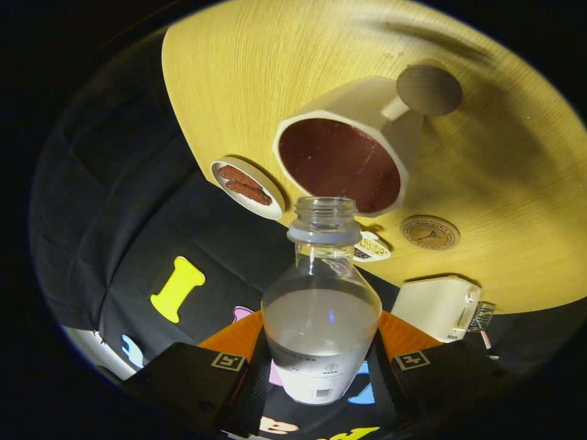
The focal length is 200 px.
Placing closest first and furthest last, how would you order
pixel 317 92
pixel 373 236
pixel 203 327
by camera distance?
pixel 317 92
pixel 373 236
pixel 203 327

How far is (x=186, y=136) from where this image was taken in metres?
0.373

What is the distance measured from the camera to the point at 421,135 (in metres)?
0.140

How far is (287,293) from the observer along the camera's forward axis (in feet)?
0.301

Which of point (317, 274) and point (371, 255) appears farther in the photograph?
point (371, 255)

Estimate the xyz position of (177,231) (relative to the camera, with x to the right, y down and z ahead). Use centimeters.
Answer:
(-47.8, 4.6, 71.9)

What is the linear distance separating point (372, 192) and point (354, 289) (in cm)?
7.3

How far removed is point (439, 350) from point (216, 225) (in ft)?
2.467

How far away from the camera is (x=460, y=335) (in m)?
0.207

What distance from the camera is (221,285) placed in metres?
0.629

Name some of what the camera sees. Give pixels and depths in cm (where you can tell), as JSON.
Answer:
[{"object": "clear plastic bottle", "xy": [321, 305]}, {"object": "small white oval dish", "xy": [247, 187], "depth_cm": 42.8}, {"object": "round brown cork-like coaster", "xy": [429, 231], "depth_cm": 24.6}, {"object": "round pale-yellow wooden table", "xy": [507, 184]}, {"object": "cream box-shaped appliance", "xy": [438, 307], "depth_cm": 26.2}]

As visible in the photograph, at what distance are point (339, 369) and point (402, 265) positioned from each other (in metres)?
0.431

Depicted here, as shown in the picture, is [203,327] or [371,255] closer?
[371,255]

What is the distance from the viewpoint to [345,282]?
0.089 m

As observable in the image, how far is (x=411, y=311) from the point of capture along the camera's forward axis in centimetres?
32.9

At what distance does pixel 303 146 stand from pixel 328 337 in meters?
0.128

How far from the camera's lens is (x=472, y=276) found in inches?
11.18

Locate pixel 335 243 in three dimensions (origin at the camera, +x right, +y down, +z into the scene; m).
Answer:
(0.018, 0.012, 0.084)
